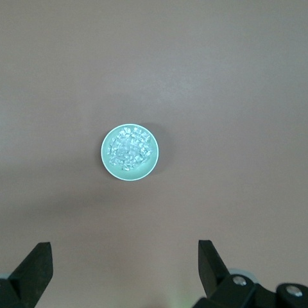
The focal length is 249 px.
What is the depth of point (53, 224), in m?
0.660
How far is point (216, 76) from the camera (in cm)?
61.2
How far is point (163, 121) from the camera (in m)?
0.626
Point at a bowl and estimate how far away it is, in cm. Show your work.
Location: (154, 163)
Opposite edges: (101, 152), (158, 152)
Span in pixels = 158 − 101 = 57 px
Physical span ≈ 13.8 cm
Distance from the camera = focal length × physical span ÷ span in pixels = 249 × 13.8 ÷ 57 = 60.3 cm
